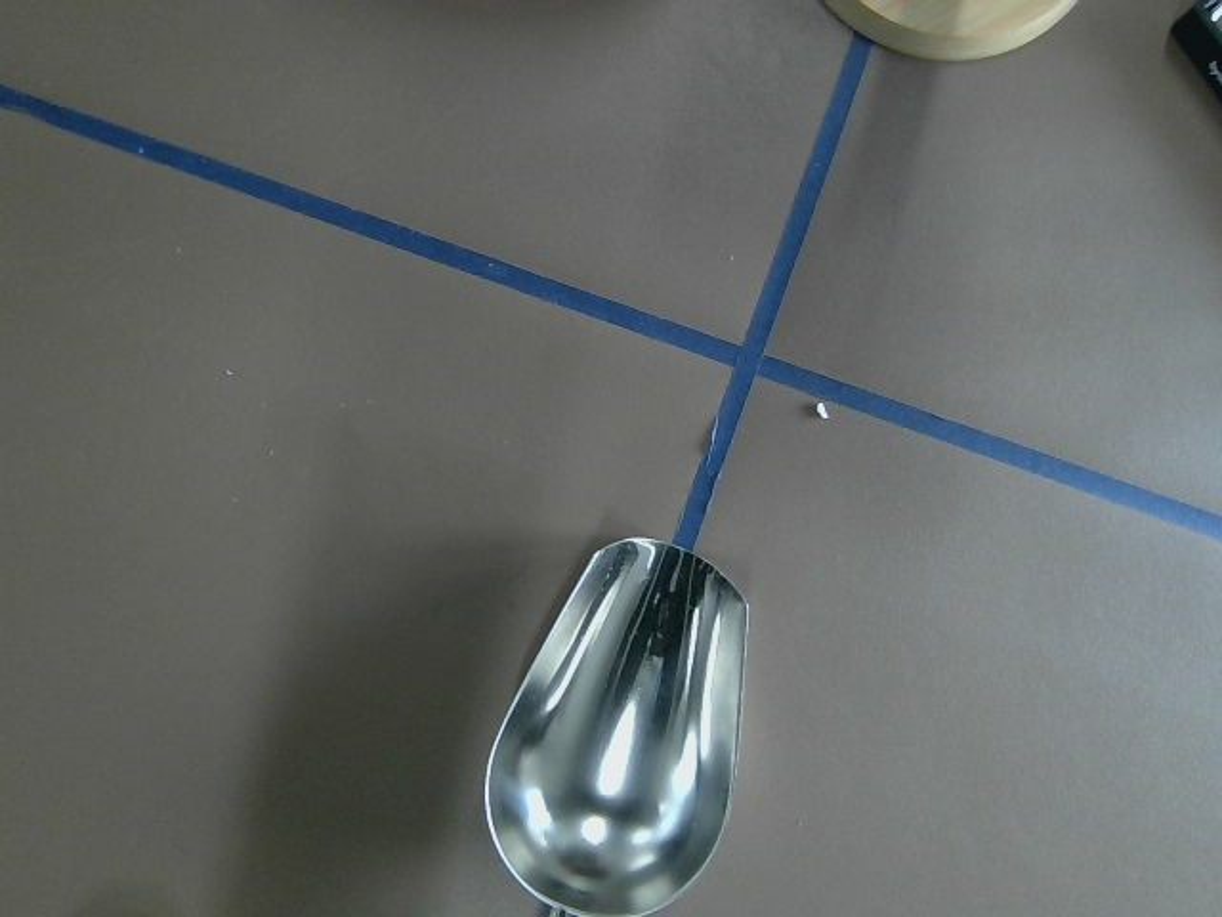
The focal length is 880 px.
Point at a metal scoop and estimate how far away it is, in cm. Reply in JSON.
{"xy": [613, 759], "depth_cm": 36.3}
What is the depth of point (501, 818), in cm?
34.6
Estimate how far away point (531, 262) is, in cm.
39.8
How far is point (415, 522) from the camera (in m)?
0.391
